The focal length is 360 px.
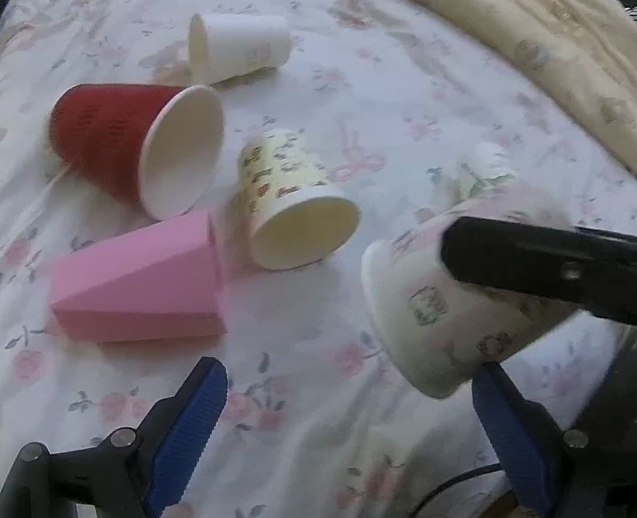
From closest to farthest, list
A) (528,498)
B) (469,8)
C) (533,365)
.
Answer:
(528,498) → (533,365) → (469,8)

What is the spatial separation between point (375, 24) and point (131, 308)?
0.42 metres

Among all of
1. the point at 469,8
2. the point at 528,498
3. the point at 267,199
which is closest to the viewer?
the point at 528,498

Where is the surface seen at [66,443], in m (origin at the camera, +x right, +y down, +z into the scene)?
(-0.145, 0.101, 0.146)

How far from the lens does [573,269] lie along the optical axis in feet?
0.23

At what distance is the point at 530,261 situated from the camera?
7.8 centimetres

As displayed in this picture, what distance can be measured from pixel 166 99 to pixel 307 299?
0.15 m

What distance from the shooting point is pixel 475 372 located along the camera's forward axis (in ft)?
0.34

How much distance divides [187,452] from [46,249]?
193mm

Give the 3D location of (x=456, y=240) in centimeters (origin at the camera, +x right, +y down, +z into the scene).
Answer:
(3.8, -0.5, 9.3)

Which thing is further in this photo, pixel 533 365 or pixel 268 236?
pixel 533 365

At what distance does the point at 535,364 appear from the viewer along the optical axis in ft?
0.74

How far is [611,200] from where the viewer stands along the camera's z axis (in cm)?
32.7

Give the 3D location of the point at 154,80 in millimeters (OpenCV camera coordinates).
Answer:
(-153, -162, 277)

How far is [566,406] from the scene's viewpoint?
0.22m

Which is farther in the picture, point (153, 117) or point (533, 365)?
point (533, 365)

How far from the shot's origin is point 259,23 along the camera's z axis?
0.843 feet

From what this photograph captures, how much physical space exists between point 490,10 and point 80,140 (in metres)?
0.50

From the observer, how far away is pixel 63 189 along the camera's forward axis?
0.21 m

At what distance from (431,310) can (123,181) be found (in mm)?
175

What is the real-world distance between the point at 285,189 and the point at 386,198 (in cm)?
11.1

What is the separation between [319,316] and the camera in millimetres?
227

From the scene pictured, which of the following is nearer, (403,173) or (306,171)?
(306,171)
